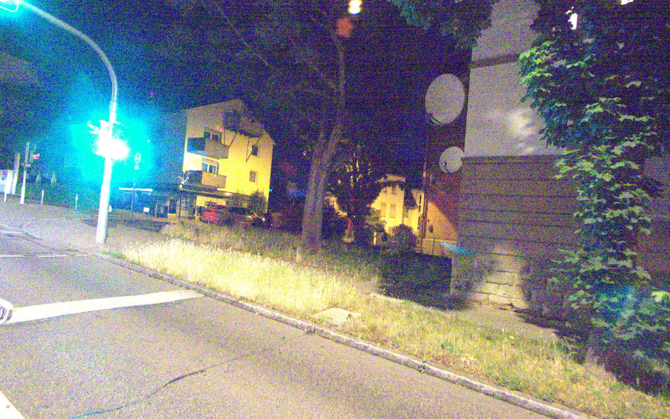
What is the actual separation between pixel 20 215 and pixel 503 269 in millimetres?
17524

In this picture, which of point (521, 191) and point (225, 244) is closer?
point (521, 191)

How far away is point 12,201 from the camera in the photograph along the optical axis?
20.1 meters

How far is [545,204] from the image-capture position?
21.5 ft

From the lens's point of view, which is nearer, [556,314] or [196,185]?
[556,314]

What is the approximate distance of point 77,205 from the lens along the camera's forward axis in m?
24.4

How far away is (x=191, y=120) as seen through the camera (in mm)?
29574

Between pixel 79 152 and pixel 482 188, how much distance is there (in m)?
44.9

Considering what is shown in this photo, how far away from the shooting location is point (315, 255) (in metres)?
10.8

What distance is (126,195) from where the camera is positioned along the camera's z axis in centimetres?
3383

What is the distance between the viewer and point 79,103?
24.3 m

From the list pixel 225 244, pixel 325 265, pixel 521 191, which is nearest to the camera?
pixel 521 191

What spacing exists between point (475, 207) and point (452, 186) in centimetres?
1385

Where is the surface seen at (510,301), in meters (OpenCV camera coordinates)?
(3.40, 1.54, 6.72)

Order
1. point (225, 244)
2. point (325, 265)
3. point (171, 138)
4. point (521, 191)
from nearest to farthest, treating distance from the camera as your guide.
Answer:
point (521, 191) → point (325, 265) → point (225, 244) → point (171, 138)

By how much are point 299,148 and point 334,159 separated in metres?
11.2

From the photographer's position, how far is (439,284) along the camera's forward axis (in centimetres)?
873

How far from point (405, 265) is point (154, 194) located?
91.5 ft

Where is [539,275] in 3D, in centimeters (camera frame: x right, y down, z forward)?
(382, 103, 647)

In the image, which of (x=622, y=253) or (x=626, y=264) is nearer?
(x=626, y=264)

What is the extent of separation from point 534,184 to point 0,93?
97.4 feet

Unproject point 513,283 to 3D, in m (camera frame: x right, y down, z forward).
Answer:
(3.42, 1.21, 6.67)

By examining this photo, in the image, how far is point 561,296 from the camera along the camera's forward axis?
20.6 feet
